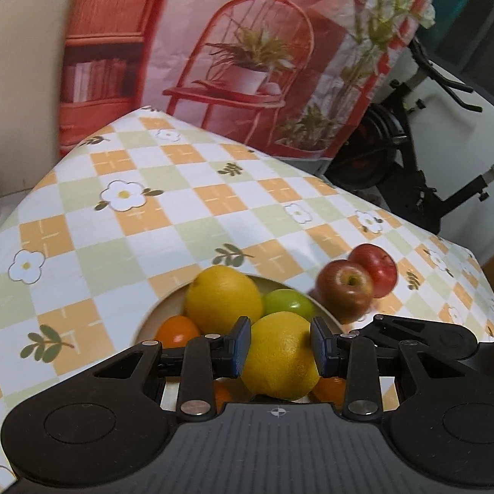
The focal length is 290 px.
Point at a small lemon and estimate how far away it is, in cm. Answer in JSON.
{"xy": [222, 294], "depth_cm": 19.7}
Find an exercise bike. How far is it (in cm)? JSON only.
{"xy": [382, 132], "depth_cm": 124.6}
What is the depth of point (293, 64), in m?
0.782
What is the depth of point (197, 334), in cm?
19.4
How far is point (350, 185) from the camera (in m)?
1.484
